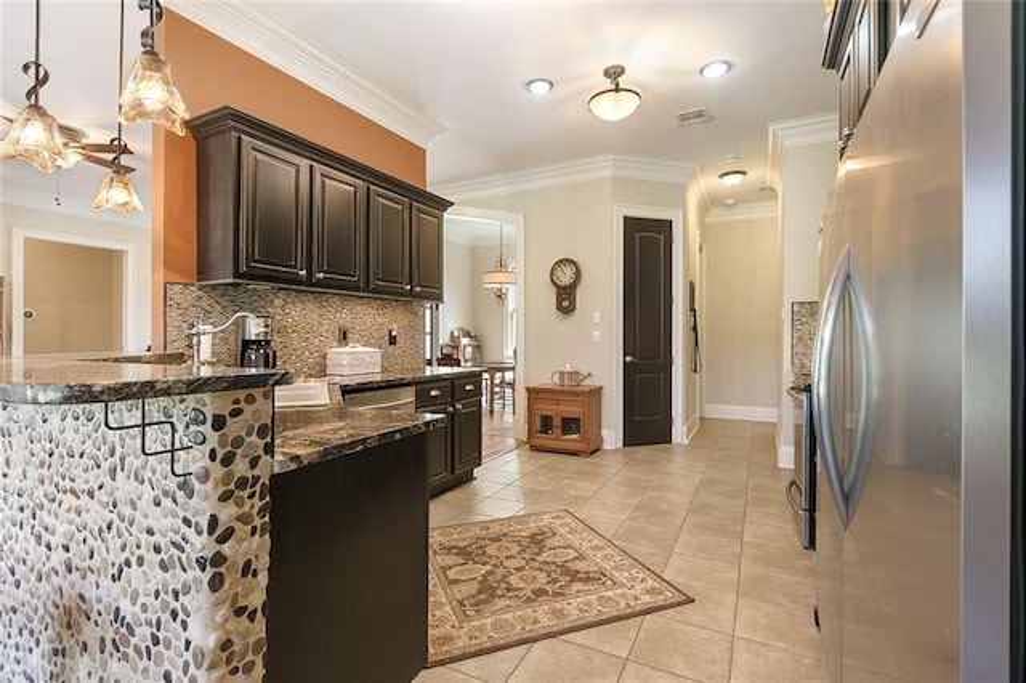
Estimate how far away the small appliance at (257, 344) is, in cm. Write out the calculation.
Endpoints: (258, 315), (258, 368)
Physical size ~ 31.4 cm
Size in pixels = 368 - 315 = 53 px
Focal length ~ 490 px
Distance from the camera = focal length * physical size / size in pixels = 490 * 31.4 / 53 = 290.3 cm
